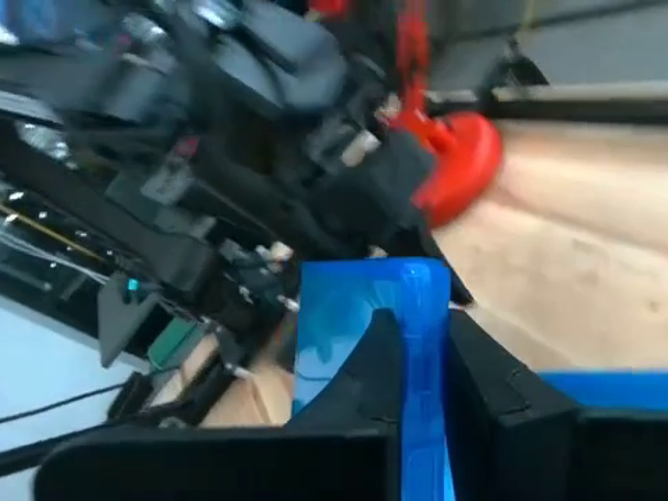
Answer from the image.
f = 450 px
Find out if the point at x=535, y=131 is farther than 85 centimetres from the camera
=> no
I'm wondering how far the point at x=535, y=131 is from the point at x=11, y=390. (in centimeters)
=> 338.6
depth of the point at x=266, y=89
(in centimeters)
=> 21.0
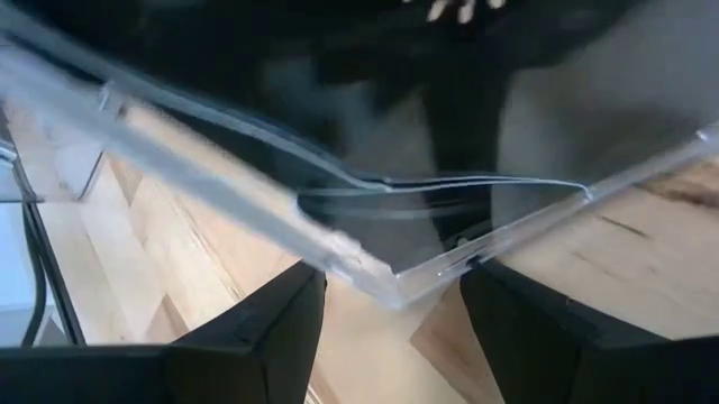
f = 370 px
Find out if the point at x=589, y=190 is farther than 19 centimetres from the camera
=> no
I'm wondering how far the point at x=356, y=377 is from the point at x=589, y=190. (in centimeters)
=> 8.4
depth of the point at x=667, y=324
(in centimeters)
=> 7.7
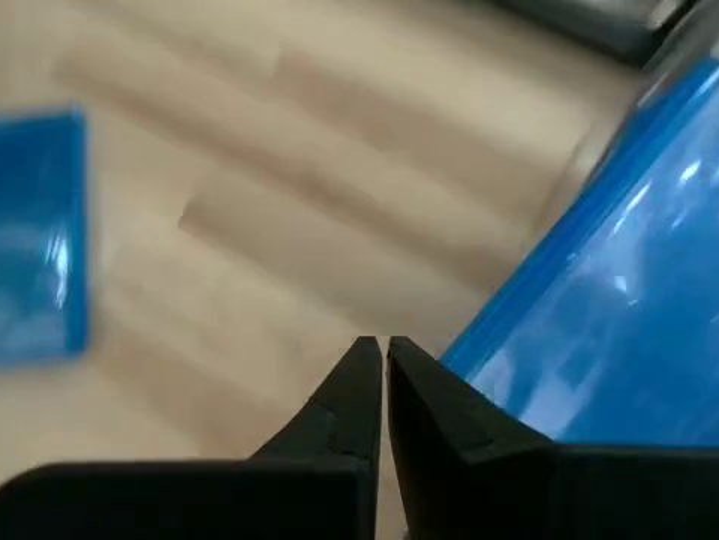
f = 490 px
Find out if the point at x=56, y=332 is farther than 38 centimetres from the camera
=> no
I'm wondering how far the point at x=87, y=323 is from the point at x=202, y=143. (in centimeters)
=> 11.5
depth of the point at x=87, y=323
(in centimeters)
=> 25.1
